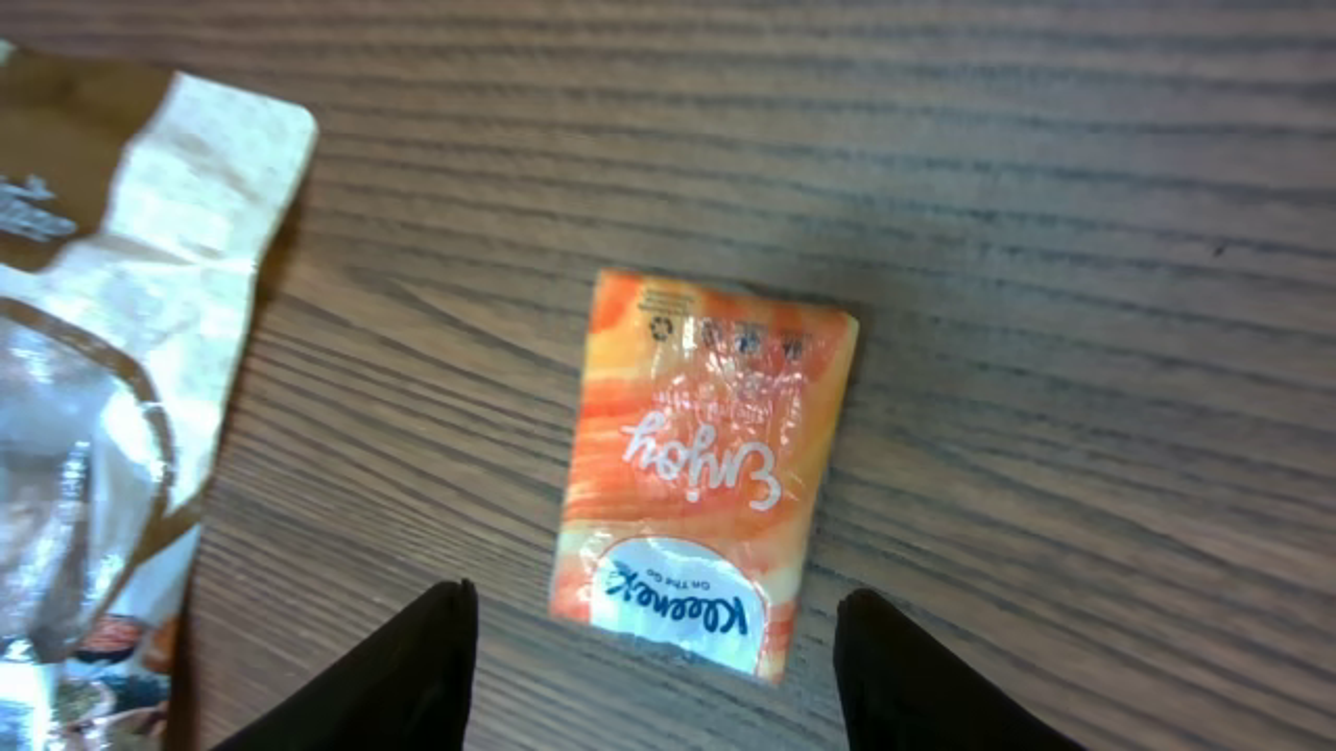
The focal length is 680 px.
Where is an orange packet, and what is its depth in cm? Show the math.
Pixel: (717, 368)
Edges: (654, 640), (730, 294)
Apparent span = √((730 - 654)² + (640 - 294)²) = 354 px
Actual span ≈ 7.1 cm
Depth = focal length · actual span / apparent span = 680 · 7.1 / 354 = 13.6 cm
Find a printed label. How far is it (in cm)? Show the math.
Pixel: (675, 595)
Edges: (598, 570), (763, 621)
Apparent span = √((763 - 598)² + (621 - 570)²) = 173 px
Actual span ≈ 3.4 cm
Depth = focal length · actual span / apparent span = 680 · 3.4 / 173 = 13.4 cm
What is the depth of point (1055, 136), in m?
0.135
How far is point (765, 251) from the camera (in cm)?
15.1
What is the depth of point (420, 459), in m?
0.178
